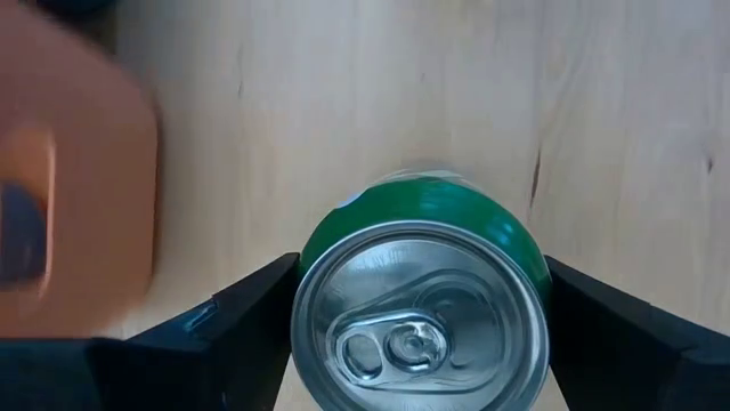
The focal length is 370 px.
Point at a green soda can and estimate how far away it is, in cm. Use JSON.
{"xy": [421, 308], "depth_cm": 8.1}
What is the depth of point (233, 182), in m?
0.211
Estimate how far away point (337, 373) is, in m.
0.085
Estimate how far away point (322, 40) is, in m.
0.202
